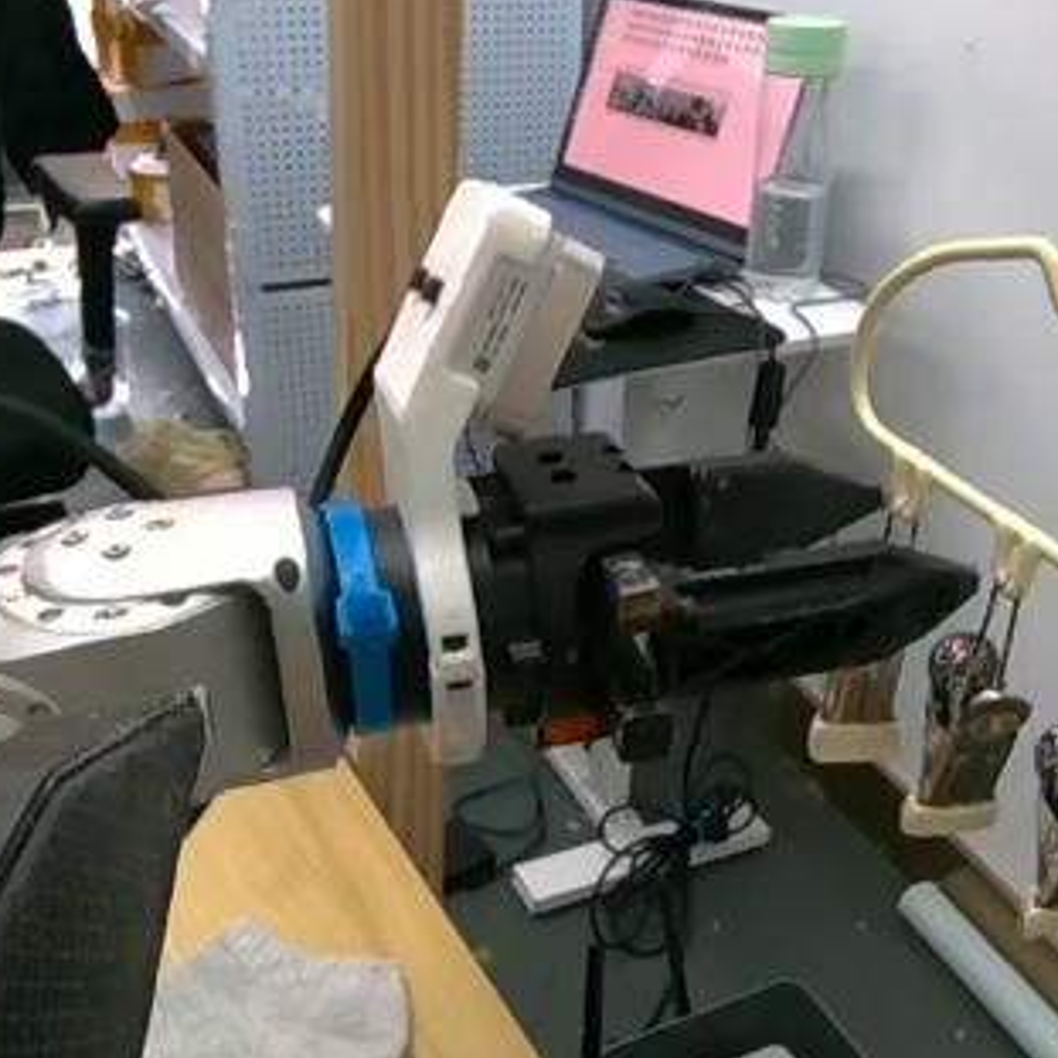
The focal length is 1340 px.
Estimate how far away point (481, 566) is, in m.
0.278
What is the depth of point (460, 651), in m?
0.271
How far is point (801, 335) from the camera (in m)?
1.206
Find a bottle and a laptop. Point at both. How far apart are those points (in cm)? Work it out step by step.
Bottle: at (804, 52), depth ≈ 125.0 cm
Laptop: at (668, 124), depth ≈ 145.6 cm
Gap across the image ≈ 11.0 cm
Depth gap = 145.6 - 125.0 = 20.6 cm
Straight-line distance = sqrt(gap across the image^2 + depth gap^2) = sqrt(11.0^2 + 20.6^2) = 23.4 cm
